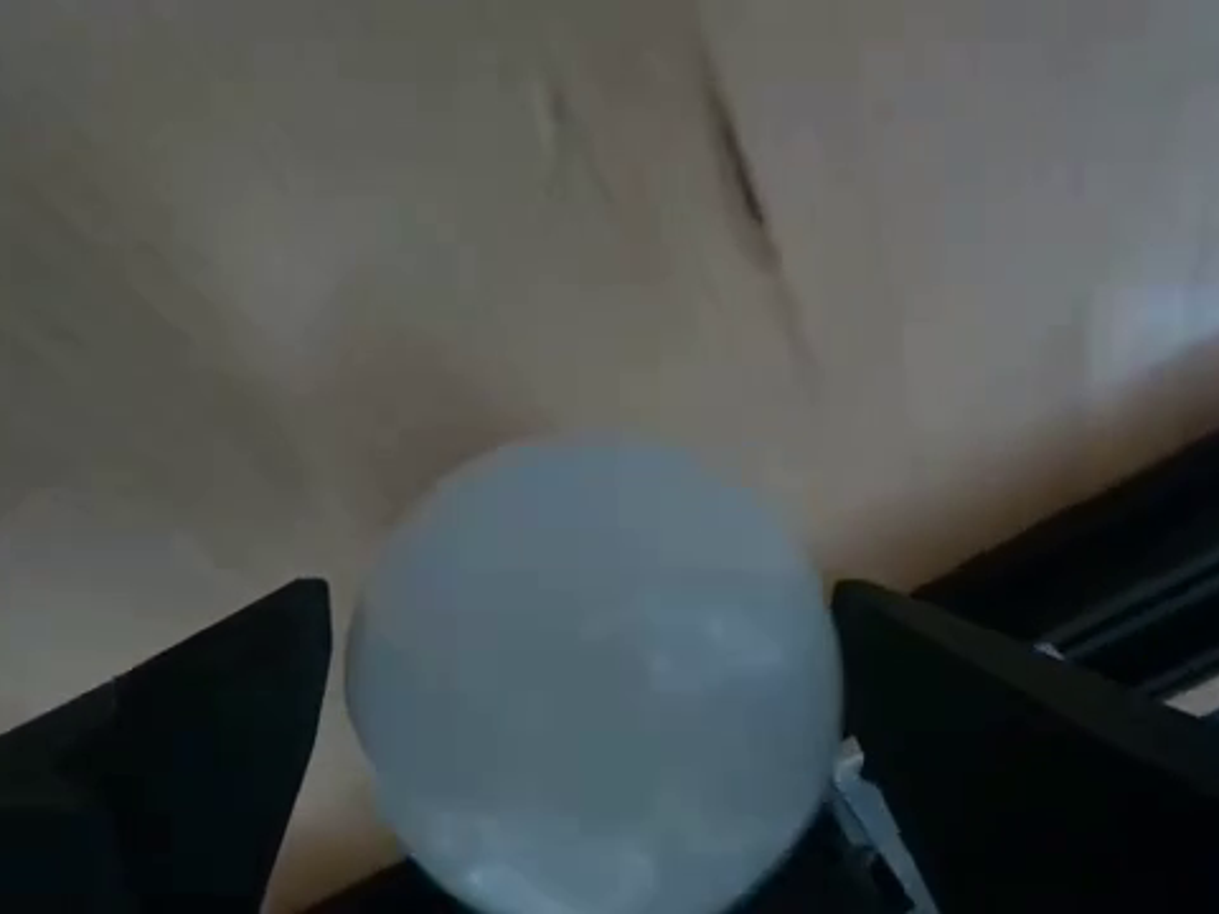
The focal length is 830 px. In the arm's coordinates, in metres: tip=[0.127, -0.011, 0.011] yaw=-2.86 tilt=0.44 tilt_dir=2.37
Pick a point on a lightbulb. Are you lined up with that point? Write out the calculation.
Lightbulb: at (572, 674)
Spot straight below the gripper: (544, 498)
Gap right in the picture ≈ -0.008 m, ignoring height (the point only appears right of the landing spot because of the viewpoint)
Gap up in the picture ≈ 0.014 m, ignoring height (the point only appears below the landing spot because of the viewpoint)
Picture right, in the arm's axes = (cos(yaw), sin(yaw)) = (cos(-2.86), sin(-2.86)) = (-0.961, -0.278)
Picture up, in the arm's axes = (-sin(yaw), cos(yaw)) = (0.278, -0.961)
Move = gap right × picture right + gap up × picture up = -0.008 × (-0.961, -0.278) + 0.014 × (0.278, -0.961) = (0.012, -0.011) m
New position = tip + move = (0.127, -0.011) + (0.012, -0.011) = (0.139, -0.022) m
Distance to move = √(0.012² + (-0.011)²) = 0.016 m
Lined up (within 0.02 m)? 0.016 < 0.02, so yes
